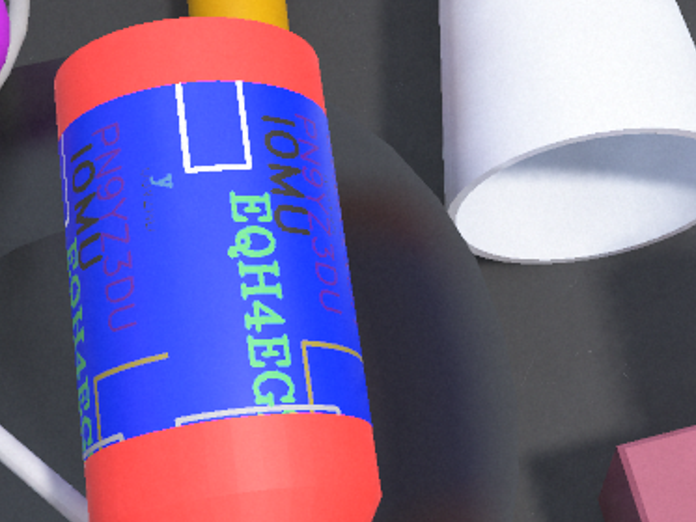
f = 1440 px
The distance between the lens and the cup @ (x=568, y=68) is 0.372m.
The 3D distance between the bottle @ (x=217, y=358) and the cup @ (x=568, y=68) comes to 0.141m.
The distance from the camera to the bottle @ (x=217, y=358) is 0.280m.
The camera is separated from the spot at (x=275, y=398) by 0.280m.
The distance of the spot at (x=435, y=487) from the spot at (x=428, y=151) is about 0.132m.
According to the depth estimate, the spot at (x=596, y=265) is 0.436m from the camera.
